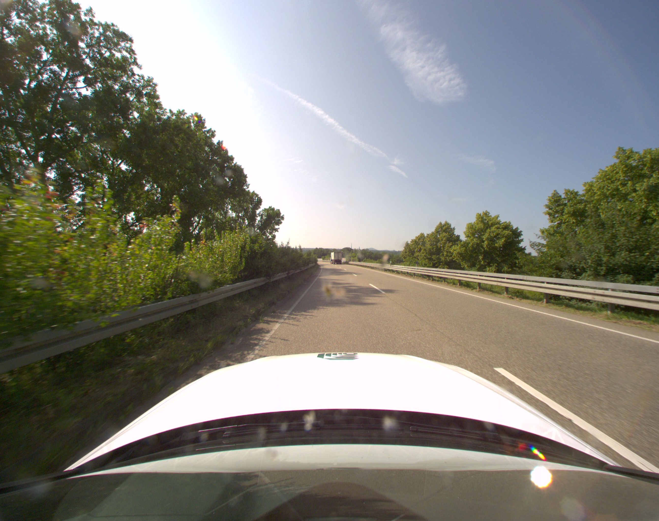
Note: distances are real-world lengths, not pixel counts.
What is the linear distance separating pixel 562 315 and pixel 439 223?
41.4 m

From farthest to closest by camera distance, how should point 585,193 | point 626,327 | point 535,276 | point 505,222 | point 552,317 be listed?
1. point 505,222
2. point 585,193
3. point 535,276
4. point 552,317
5. point 626,327

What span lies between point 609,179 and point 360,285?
16.6 m

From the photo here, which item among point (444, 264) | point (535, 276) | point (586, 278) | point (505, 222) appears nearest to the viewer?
point (586, 278)

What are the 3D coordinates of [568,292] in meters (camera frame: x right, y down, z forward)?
(7.25, 1.03, 7.65)

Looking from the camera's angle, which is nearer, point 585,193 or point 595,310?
point 595,310

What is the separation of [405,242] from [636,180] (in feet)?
154

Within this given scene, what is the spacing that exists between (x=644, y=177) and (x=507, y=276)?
38.5 feet

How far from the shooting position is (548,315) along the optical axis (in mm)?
6526

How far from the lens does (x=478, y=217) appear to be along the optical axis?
29561 millimetres

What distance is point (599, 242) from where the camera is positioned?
8410 millimetres

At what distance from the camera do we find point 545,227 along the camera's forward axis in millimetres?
17032

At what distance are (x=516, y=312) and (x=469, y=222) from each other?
87.8 feet

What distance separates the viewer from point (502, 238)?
2647 cm

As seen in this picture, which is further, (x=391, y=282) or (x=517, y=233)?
(x=517, y=233)

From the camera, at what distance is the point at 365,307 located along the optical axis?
7841 millimetres

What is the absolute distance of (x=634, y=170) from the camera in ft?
47.6

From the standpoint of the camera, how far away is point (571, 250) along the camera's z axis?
31.3ft

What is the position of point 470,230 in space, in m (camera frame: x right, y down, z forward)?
(16.09, -3.29, 29.06)

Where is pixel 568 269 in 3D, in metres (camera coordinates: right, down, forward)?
(9.15, 0.41, 9.62)

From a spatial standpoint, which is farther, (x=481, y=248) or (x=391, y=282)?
(x=481, y=248)

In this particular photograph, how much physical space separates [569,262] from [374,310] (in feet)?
26.9

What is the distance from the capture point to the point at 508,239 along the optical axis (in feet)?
86.9
